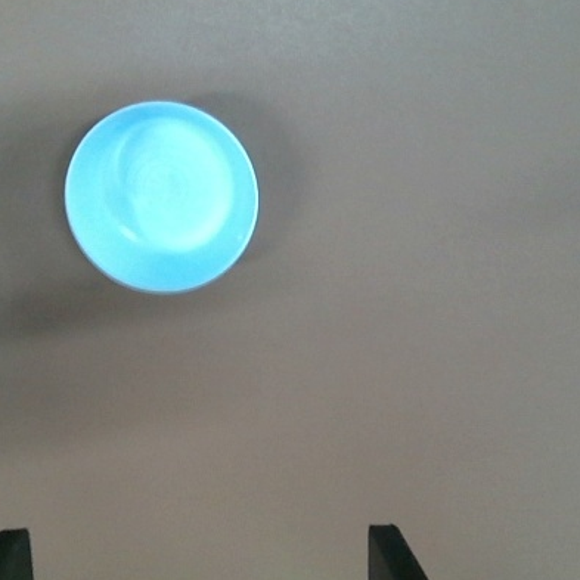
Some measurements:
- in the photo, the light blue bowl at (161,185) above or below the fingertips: above
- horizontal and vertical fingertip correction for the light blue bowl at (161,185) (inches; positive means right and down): -1.6, -5.1
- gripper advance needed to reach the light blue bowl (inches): 9.6
